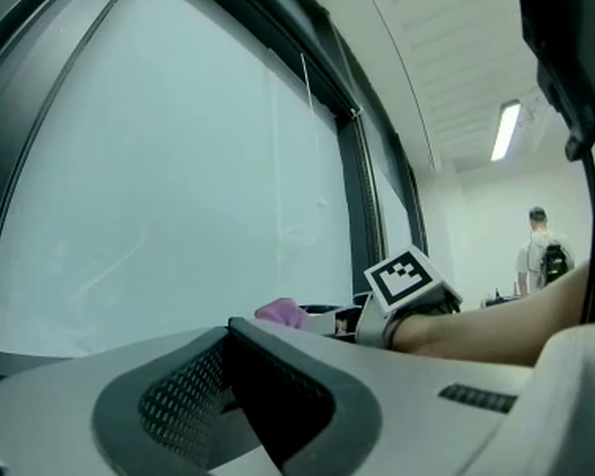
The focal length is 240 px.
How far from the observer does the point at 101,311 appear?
0.584 feet

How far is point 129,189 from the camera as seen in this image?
21.6 cm

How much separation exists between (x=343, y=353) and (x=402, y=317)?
0.176 m

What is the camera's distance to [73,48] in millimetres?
98

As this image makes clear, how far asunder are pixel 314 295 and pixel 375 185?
0.437m

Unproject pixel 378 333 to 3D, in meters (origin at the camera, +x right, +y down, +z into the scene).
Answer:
(0.084, 0.096, 0.243)

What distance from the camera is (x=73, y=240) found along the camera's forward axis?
0.160 metres

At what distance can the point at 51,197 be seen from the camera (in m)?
0.142

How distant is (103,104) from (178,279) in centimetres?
23.6

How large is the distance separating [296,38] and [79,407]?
30.80 inches

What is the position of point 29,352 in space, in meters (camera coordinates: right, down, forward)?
(-0.219, 0.113, 0.113)

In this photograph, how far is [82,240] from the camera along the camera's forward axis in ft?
0.552

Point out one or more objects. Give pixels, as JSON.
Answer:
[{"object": "person", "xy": [540, 249]}, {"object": "cloth", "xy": [284, 314]}]

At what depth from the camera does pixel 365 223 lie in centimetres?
75.7

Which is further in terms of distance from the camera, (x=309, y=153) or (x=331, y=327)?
(x=309, y=153)

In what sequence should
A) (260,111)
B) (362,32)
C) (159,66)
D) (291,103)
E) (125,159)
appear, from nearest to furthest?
(125,159), (159,66), (260,111), (291,103), (362,32)

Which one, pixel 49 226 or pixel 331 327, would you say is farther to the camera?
pixel 331 327

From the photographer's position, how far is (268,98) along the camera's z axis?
502 mm
